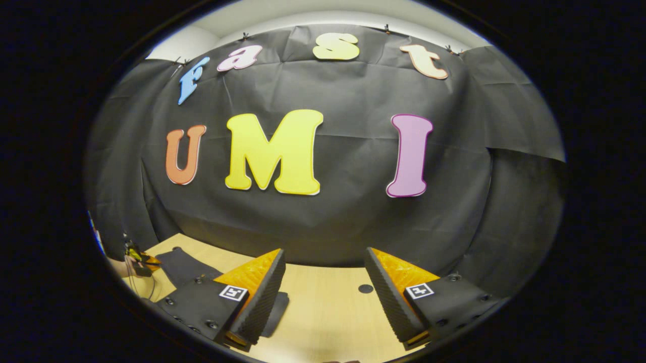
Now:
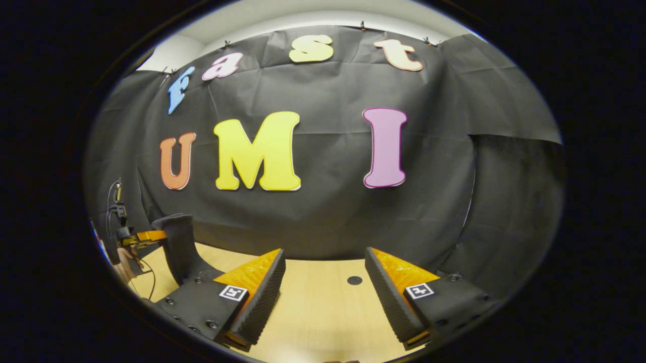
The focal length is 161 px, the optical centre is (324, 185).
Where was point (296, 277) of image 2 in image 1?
[306, 283]
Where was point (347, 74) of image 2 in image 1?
[373, 76]
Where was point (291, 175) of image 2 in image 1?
[311, 178]
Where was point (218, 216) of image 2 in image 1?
[225, 216]
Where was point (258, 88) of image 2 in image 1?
[278, 83]
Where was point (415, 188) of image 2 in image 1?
[433, 199]
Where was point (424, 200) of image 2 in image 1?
[440, 211]
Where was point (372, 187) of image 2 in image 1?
[393, 196]
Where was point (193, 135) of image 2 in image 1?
[203, 128]
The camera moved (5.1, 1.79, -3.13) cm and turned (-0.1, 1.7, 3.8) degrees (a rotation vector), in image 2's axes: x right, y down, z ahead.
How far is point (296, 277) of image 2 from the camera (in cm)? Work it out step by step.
In image 1: (306, 283)
Lens distortion: too large to triangulate
Estimated depth: about 51.3 cm
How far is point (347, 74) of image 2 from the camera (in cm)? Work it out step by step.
In image 1: (373, 76)
Lens distortion: too large to triangulate
Estimated depth: about 48.8 cm
